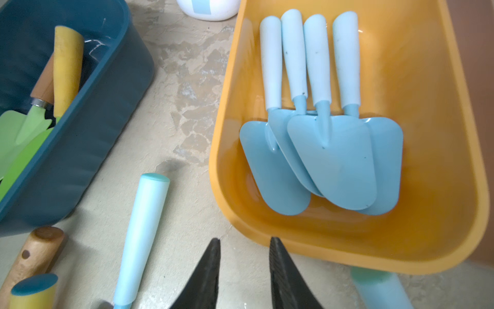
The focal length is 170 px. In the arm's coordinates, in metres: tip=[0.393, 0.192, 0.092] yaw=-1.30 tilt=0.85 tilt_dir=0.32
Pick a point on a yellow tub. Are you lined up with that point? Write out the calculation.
Yellow tub: pixel (428, 187)
Going straight down, the gripper lands at: (248, 242)
Error right in the image ~ 0.133 m
Error up in the image ~ 0.038 m
Image right, in the arm's axes = (cos(yaw), sin(yaw)) = (cos(-1.30), sin(-1.30)) = (0.267, -0.964)
Image up, in the arm's axes = (-sin(yaw), cos(yaw)) = (0.964, 0.267)
Move = error right * image right + error up * image up = 0.133 * (0.267, -0.964) + 0.038 * (0.964, 0.267) = (0.072, -0.118) m
New position = tip + move = (0.393, 0.192) + (0.072, -0.118) = (0.465, 0.074) m
Distance to move = sqrt(0.072**2 + (-0.118)**2) = 0.138 m
Lined up (within 0.02 m)? 0.138 >= 0.02, so no
